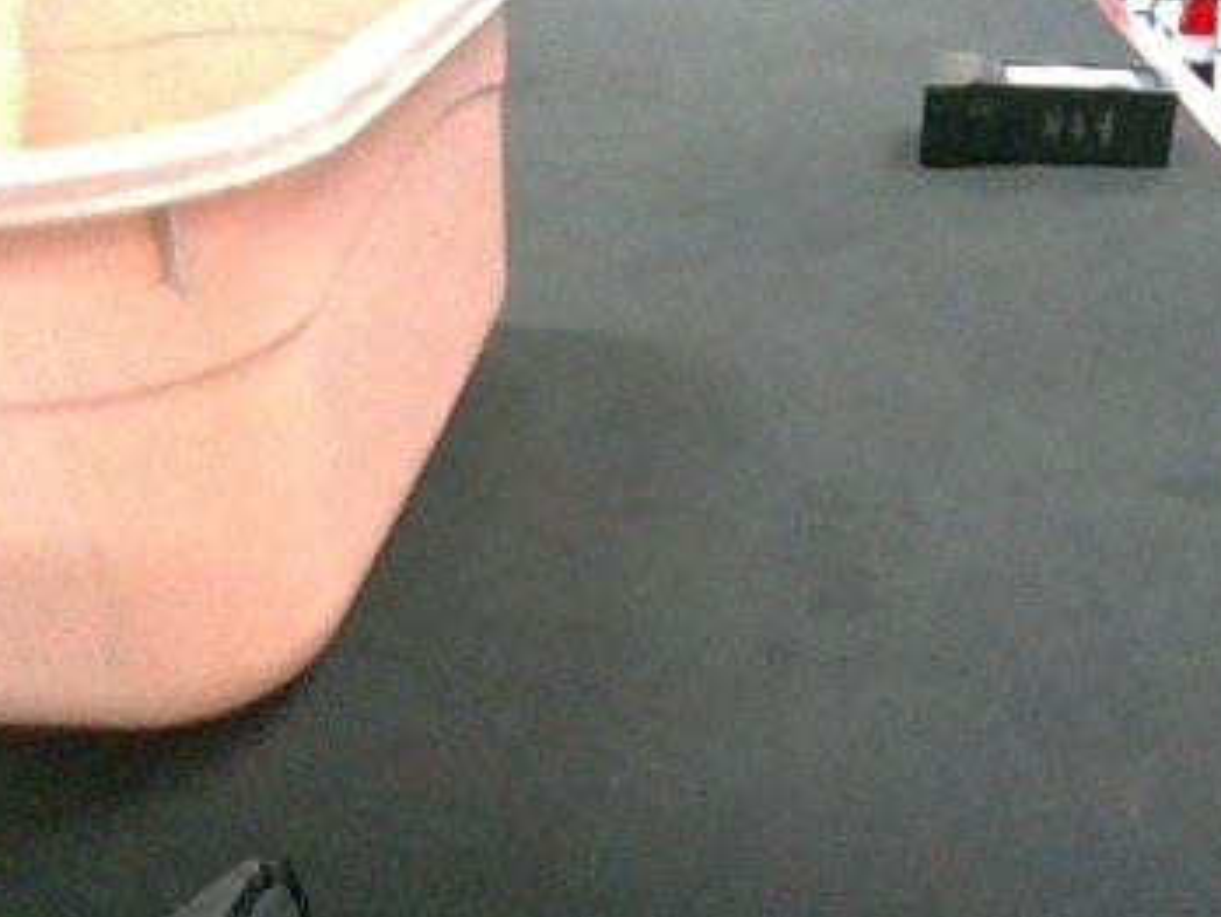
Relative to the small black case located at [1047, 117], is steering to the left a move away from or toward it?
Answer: away from
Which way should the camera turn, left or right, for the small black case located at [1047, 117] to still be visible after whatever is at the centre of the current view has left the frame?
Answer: right
